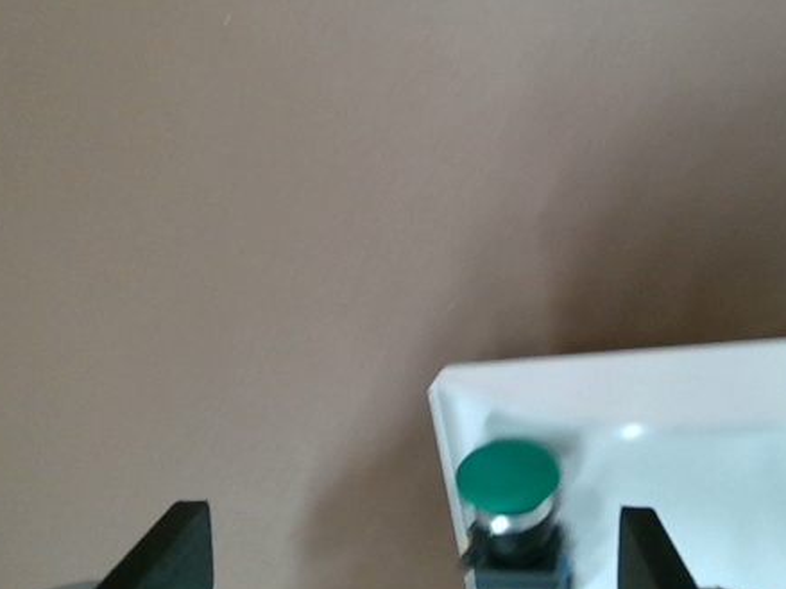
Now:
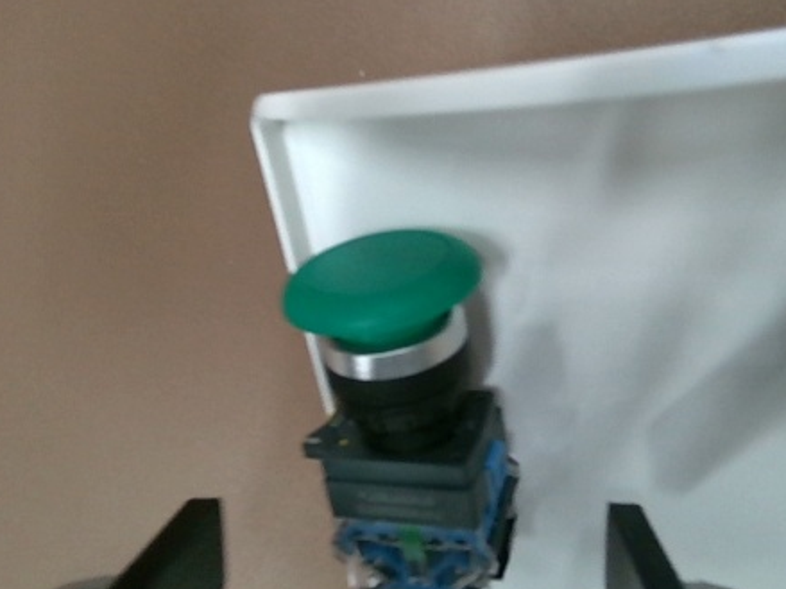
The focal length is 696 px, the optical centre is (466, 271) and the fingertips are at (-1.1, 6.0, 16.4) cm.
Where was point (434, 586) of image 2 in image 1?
out of view
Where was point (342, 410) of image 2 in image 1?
[477, 539]
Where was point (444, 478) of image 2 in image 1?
[540, 581]
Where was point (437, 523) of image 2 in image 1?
out of view
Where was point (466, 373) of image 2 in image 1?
[551, 519]
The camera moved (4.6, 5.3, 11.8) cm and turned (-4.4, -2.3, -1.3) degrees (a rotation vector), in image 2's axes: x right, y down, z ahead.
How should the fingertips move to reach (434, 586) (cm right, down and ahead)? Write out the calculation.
Match in image 1: out of view, so can't triangulate
Estimated depth ≈ 17.2 cm
Right of the camera = (x − centre x) × depth / focal length = (434 − 466) × 17.2 / 696 = -0.8 cm
Down from the camera = (y − centre y) × depth / focal length = (586 − 271) × 17.2 / 696 = 7.8 cm
From the fingertips = (right, down, depth) − fingertips = (-0.8, 7.8, 17.2) − (-1.1, 6.0, 16.4) = (0.3, 1.8, 0.8) cm
Is that point where the fingertips would close? no
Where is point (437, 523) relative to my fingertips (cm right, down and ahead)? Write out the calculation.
Match in image 1: out of view, so can't triangulate
Estimated depth ≈ 16.4 cm
Right of the camera = (x − centre x) × depth / focal length = (437 − 466) × 16.4 / 696 = -0.7 cm
Down from the camera = (y − centre y) × depth / focal length = (523 − 271) × 16.4 / 696 = 5.9 cm
From the fingertips = (right, down, depth) − fingertips = (-0.7, 5.9, 16.4) − (-1.1, 6.0, 16.4) = (0.4, -0.1, 0.0) cm
Is that point where the fingertips would close? yes
